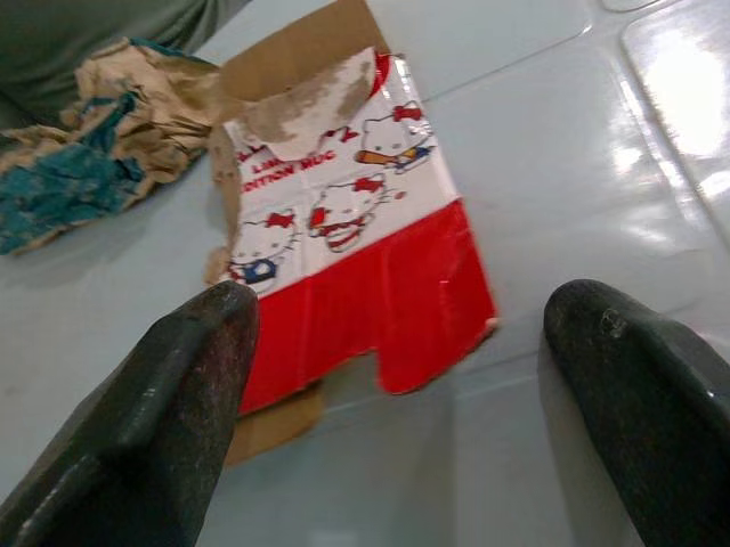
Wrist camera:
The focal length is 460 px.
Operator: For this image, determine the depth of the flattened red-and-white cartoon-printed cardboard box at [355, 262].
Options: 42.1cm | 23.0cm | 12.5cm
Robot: 12.5cm
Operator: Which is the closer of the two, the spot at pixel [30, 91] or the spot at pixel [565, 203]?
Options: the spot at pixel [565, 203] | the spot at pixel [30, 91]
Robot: the spot at pixel [565, 203]
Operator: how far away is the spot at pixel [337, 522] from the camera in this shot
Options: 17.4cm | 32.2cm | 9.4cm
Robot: 9.4cm
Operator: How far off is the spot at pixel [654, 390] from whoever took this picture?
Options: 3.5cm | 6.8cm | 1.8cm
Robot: 6.8cm
